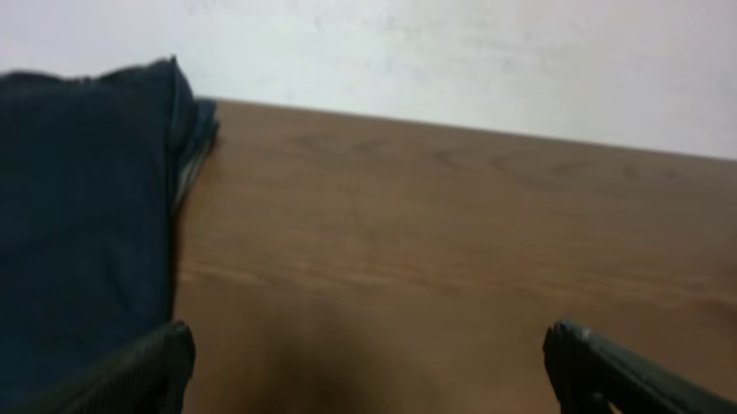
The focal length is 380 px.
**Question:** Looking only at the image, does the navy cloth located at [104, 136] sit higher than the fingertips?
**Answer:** Yep.

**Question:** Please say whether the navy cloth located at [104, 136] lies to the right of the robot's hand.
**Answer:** Nope.

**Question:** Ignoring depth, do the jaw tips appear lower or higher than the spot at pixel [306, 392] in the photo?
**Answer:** Higher.

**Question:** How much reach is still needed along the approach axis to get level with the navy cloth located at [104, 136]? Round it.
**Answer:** 28cm.

